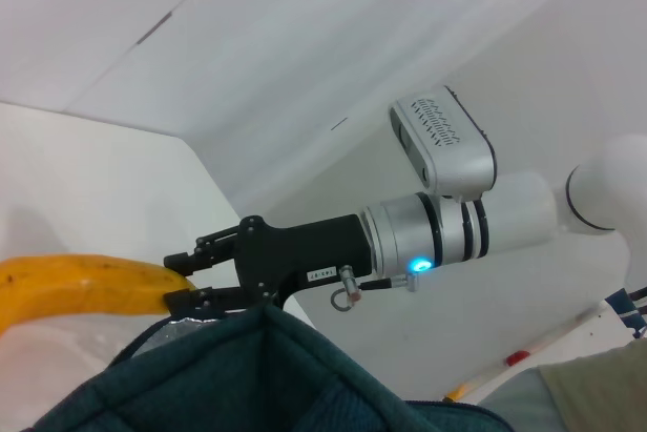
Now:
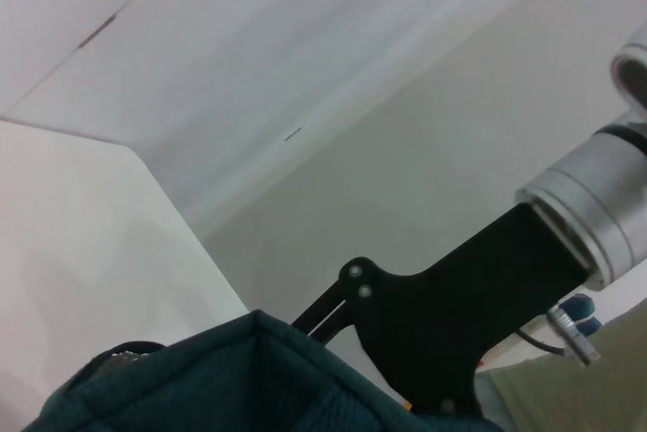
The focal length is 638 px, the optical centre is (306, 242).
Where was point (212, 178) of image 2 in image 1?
[259, 166]
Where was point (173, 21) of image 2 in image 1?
[225, 17]
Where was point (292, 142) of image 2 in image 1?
[338, 131]
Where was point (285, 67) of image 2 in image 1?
[332, 58]
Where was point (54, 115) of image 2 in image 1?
[111, 108]
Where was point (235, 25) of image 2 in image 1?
[285, 19]
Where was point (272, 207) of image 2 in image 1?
[317, 195]
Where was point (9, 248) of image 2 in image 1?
[72, 237]
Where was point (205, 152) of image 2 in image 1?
[253, 142]
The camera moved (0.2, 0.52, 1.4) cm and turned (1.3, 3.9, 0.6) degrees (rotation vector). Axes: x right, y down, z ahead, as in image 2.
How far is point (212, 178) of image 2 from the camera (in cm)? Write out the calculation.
In image 1: (259, 166)
Lens distortion: small
Without the rotation = (259, 166) rotated by (-1.3, -3.9, -0.6) degrees = (214, 181)
Shift in y = 181 - 178 = 3 px, too small to triangulate
Depth by eye ≈ 119.2 cm
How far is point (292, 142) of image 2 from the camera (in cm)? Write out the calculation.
In image 1: (338, 131)
Lens distortion: small
Without the rotation = (338, 131) rotated by (-1.3, -3.9, -0.6) degrees = (293, 146)
Shift in y = 146 - 142 = 4 px, too small to triangulate
Depth by eye ≈ 134.2 cm
